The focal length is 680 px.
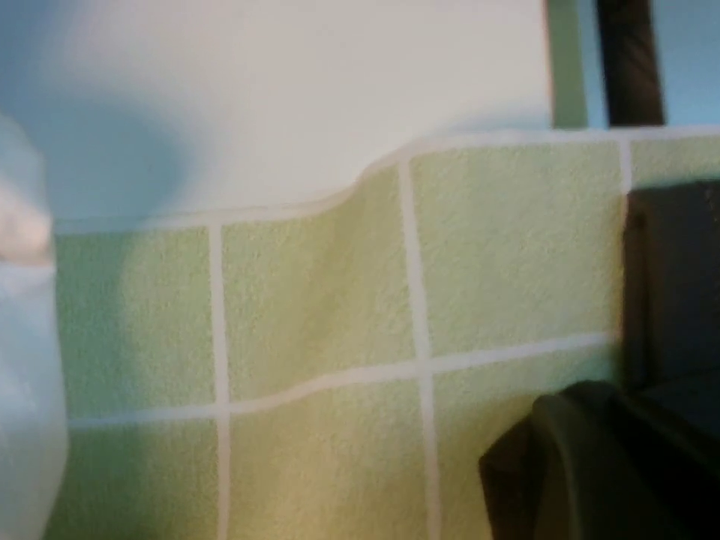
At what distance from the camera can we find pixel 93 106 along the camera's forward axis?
143mm

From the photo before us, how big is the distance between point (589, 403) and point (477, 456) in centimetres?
2.2

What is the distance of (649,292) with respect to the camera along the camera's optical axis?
0.131 metres

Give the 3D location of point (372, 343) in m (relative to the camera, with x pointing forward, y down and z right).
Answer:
(0.120, 0.013, 0.002)

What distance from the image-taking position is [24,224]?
10.7cm

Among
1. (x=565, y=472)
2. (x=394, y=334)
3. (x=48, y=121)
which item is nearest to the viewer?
(x=565, y=472)

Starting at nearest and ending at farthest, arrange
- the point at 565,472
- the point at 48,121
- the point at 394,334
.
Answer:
the point at 565,472
the point at 394,334
the point at 48,121

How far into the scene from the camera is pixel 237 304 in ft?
0.449

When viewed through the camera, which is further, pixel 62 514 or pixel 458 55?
pixel 458 55

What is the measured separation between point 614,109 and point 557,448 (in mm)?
77

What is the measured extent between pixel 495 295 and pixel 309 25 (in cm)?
7.1

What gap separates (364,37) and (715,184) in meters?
0.076

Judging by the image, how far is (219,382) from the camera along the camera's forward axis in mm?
134

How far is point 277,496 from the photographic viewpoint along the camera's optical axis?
119mm

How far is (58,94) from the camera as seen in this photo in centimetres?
14.3

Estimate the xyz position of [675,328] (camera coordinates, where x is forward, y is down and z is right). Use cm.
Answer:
(12.9, 1.1, 5.8)

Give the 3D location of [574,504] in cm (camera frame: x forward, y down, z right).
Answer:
(9.2, 3.1, 2.8)

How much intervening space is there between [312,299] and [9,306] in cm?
5.3

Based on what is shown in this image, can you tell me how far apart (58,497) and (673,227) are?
128 mm

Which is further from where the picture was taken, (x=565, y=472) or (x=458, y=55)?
(x=458, y=55)

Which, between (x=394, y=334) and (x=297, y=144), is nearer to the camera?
(x=394, y=334)

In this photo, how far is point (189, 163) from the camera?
0.142 m

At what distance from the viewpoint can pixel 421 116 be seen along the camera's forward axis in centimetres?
14.6
